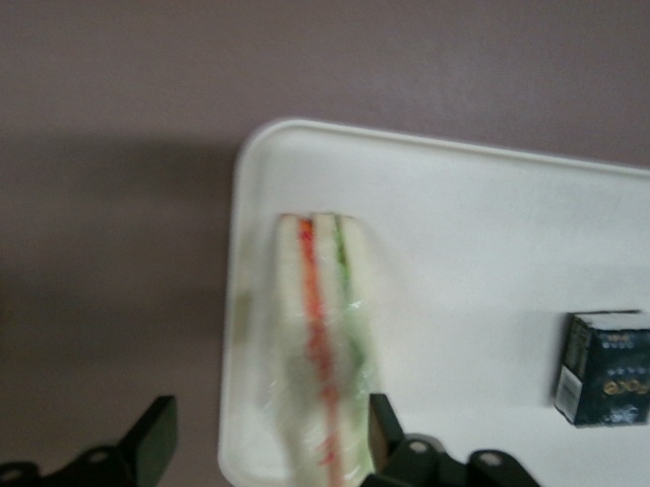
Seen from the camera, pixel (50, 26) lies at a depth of 211 millimetres.
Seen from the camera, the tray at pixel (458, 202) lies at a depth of 245 millimetres.
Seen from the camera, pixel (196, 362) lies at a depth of 270 millimetres.
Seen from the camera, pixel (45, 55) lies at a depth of 214 millimetres.
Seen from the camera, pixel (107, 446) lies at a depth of 107 millimetres.
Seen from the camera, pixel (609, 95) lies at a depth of 230 millimetres.
